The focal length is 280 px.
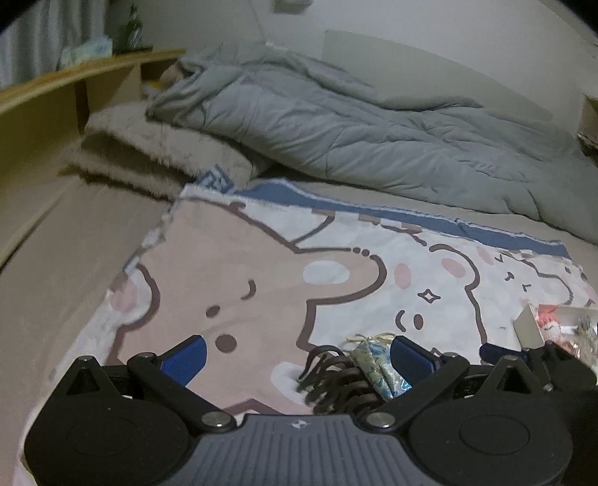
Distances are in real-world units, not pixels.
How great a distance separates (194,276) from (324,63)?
897 millimetres

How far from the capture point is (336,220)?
1.506 feet

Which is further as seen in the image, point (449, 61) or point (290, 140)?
point (449, 61)

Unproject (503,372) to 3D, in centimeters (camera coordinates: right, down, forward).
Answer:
(6.9, 3.3, 7.1)

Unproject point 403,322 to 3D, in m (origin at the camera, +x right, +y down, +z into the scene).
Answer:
(0.133, 0.062, 0.331)

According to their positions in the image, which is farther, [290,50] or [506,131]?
[290,50]

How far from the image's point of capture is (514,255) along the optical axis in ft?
1.516

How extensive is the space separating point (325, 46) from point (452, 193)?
745 mm

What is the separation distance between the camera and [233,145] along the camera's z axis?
0.549 m

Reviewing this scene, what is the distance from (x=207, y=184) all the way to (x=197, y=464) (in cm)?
51.1

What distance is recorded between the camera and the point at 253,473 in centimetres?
4.4

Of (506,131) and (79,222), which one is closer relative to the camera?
(79,222)

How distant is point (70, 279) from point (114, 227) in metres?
0.139

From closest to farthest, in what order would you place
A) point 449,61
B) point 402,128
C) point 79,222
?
point 79,222, point 402,128, point 449,61

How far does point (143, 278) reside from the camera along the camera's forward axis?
1.043 ft

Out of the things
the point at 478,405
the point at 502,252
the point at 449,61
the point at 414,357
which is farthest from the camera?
the point at 449,61

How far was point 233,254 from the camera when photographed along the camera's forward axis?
1.301 ft

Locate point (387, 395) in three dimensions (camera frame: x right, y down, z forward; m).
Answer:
(0.070, 0.097, 0.199)

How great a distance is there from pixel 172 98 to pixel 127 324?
42.1 cm

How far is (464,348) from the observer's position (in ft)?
1.001

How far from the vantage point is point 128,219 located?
45.0 centimetres

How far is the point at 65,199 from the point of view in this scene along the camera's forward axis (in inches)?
17.72

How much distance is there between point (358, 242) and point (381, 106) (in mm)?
600
